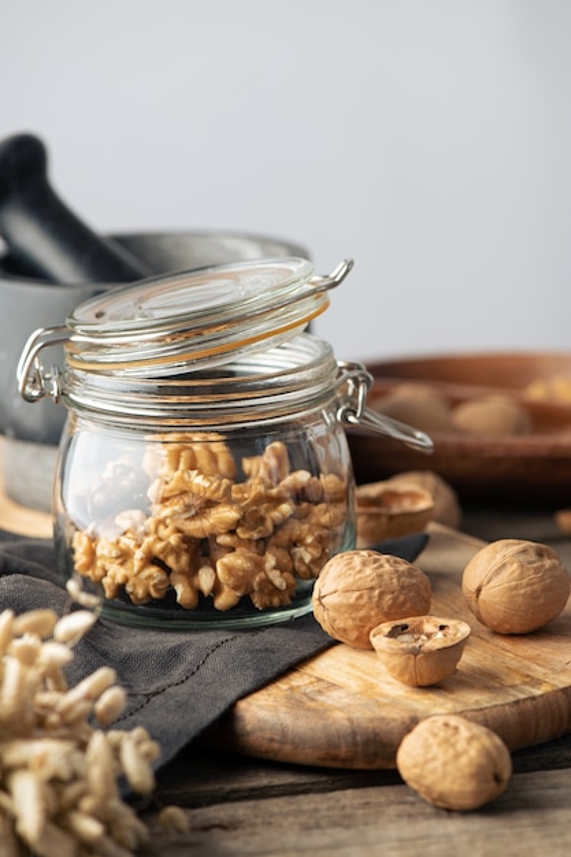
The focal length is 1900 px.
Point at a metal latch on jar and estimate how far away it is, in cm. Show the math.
Position in the image: (370, 416)
Edges: (337, 364), (430, 452)
Apparent span = sqrt((430 - 337)^2 + (452 - 364)^2) = 128 px
True span ≈ 4.6 cm
Distance from the camera = focal length * true span / apparent span = 1900 * 4.6 / 128 = 68.3 cm
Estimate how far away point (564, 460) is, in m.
0.782
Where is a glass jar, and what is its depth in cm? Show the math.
Position in the image: (203, 444)
Edges: (186, 624), (219, 267)
Apparent span = sqrt((219 - 186)^2 + (624 - 267)^2) = 359 px
True span ≈ 11.9 cm
Distance from the camera = focal length * true span / apparent span = 1900 * 11.9 / 359 = 63.0 cm
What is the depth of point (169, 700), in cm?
58.0
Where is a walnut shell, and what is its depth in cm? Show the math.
Position in the image: (367, 594)
Edges: (314, 608), (427, 579)
Apparent span = sqrt((427 - 314)^2 + (608 - 579)^2) = 117 px
True span ≈ 3.7 cm
Distance from the camera = focal length * true span / apparent span = 1900 * 3.7 / 117 = 60.1 cm
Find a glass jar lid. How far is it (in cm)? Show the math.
Position in the image: (197, 315)
Edges: (66, 345), (348, 271)
Apparent span = sqrt((348 - 66)^2 + (345 - 271)^2) = 292 px
True span ≈ 9.6 cm
Distance from the camera = focal length * true span / apparent span = 1900 * 9.6 / 292 = 62.5 cm
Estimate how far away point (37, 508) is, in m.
0.782
